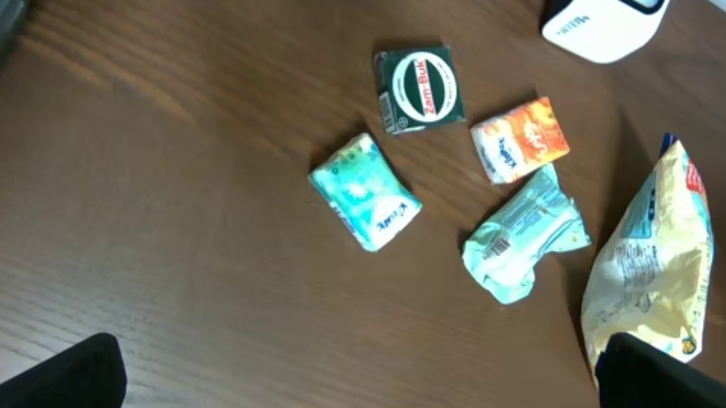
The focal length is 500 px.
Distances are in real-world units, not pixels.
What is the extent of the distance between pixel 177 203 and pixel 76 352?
0.27 m

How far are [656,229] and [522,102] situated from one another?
0.15 meters

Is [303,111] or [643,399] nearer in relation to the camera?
[643,399]

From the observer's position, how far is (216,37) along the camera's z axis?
14.05 inches

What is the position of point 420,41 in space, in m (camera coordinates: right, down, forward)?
(0.049, -0.138, 0.418)

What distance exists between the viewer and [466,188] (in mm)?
425

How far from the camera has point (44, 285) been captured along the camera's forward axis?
310 mm

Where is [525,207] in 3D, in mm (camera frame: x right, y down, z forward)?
(135, 3, 414)

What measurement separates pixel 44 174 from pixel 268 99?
15.7cm

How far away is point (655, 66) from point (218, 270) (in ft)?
1.59

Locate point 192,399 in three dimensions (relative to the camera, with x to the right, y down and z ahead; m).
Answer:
(-0.117, 0.133, 0.338)

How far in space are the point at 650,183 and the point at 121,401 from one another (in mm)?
443

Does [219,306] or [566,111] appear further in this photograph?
[566,111]

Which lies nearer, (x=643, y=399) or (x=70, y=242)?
(x=643, y=399)

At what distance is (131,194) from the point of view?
1.087 feet

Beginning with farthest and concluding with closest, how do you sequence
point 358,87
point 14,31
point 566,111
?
1. point 566,111
2. point 358,87
3. point 14,31

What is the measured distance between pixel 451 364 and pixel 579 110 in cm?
26.9

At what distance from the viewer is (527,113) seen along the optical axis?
16.46 inches

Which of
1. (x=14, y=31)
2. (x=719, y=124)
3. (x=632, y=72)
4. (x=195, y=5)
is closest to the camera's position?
(x=14, y=31)

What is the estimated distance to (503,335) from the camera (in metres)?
0.43

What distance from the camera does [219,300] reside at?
348mm

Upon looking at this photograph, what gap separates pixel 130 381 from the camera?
32.5 centimetres

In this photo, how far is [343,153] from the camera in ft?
1.18
